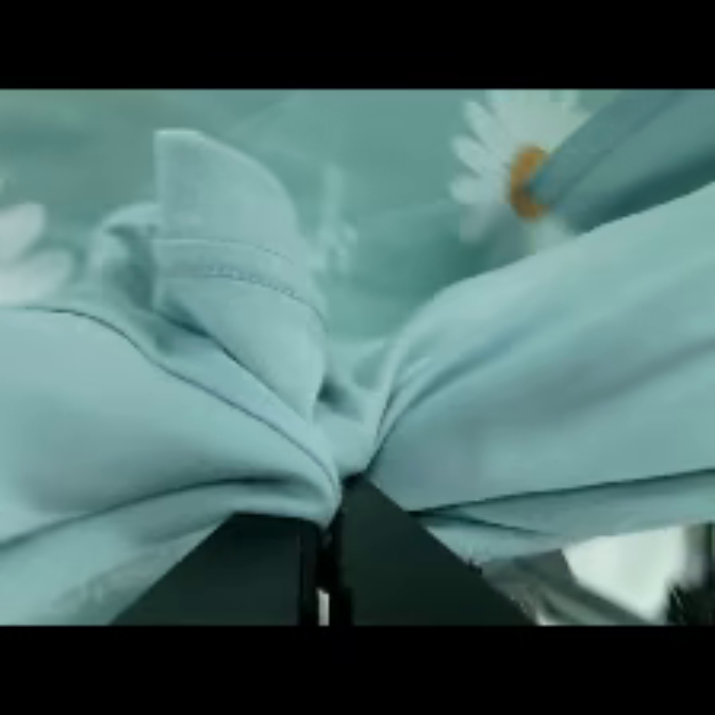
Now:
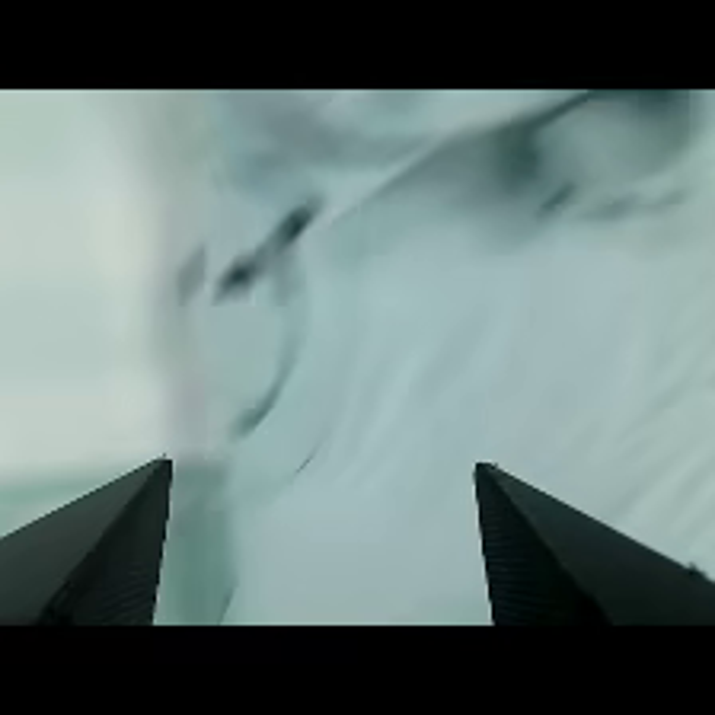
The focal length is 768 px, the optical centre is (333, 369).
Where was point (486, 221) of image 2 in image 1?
out of view
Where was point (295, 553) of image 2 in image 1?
out of view
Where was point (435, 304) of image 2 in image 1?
out of view
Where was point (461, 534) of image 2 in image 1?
out of view
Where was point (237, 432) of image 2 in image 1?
out of view
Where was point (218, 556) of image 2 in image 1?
out of view
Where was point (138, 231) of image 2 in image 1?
out of view
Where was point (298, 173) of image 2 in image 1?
out of view
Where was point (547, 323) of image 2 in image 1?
out of view
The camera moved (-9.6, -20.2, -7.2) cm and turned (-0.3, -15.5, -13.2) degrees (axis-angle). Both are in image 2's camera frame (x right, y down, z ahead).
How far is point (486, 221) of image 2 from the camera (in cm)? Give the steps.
Match in image 1: out of view, so can't triangulate
Depth by eye ≈ 30.1 cm
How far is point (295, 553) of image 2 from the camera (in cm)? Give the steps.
Match in image 1: out of view, so can't triangulate
Depth by eye ≈ 31.3 cm
